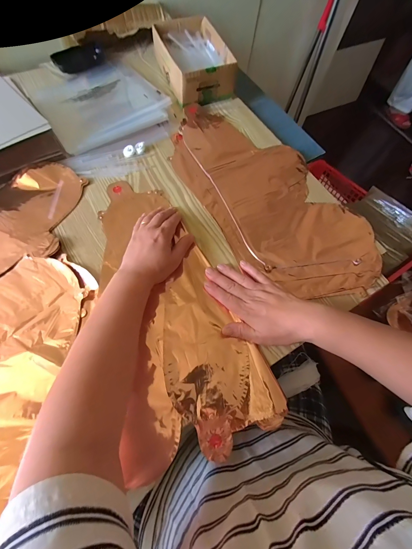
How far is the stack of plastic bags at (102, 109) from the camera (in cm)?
53.1
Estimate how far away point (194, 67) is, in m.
0.517
